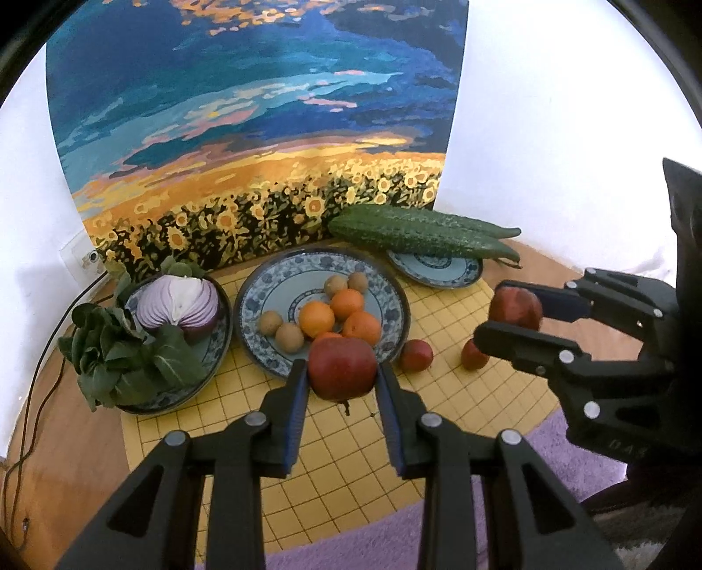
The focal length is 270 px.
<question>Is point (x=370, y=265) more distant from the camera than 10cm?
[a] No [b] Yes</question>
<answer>[b]</answer>
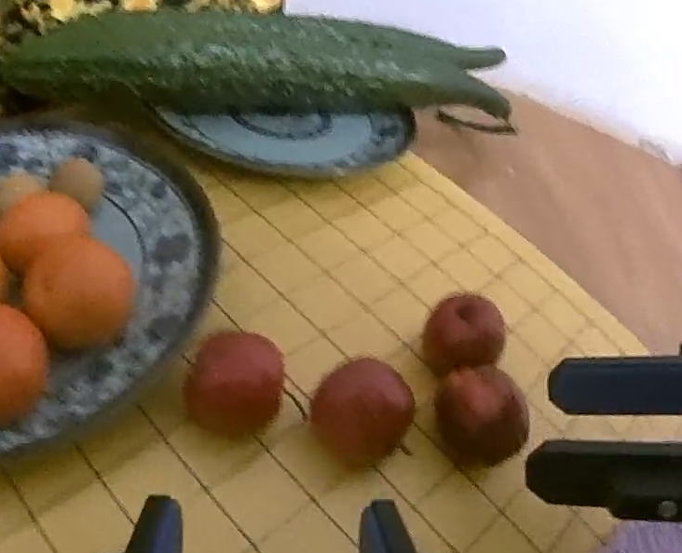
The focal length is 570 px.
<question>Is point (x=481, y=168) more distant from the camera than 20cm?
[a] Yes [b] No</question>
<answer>[a]</answer>
